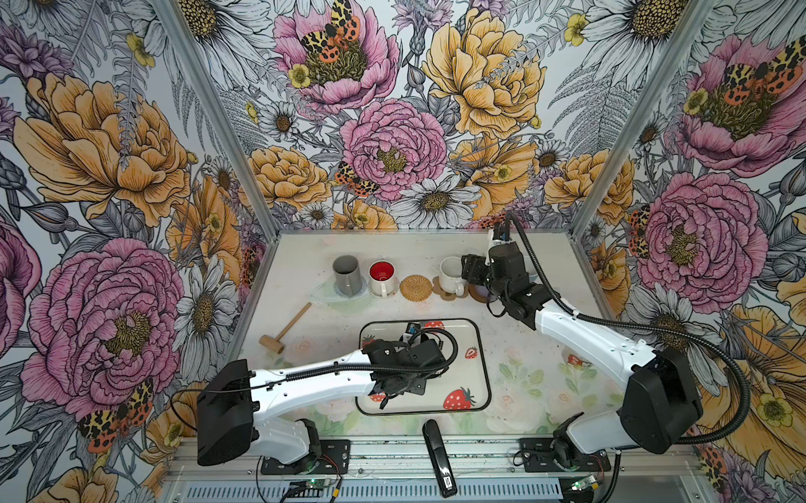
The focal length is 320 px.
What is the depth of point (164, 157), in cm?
73.6
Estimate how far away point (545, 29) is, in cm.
79.1
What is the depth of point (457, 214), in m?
1.238
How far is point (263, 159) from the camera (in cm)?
104.8
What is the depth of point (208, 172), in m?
0.893
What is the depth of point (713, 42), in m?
0.722
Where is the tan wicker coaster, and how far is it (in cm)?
(416, 288), 107.1 cm
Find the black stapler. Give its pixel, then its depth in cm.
(444, 474), 69.5 cm
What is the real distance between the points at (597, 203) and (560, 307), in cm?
77.9
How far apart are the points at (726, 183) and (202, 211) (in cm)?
125.9
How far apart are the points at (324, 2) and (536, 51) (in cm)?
53.8
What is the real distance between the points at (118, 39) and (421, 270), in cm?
92.7
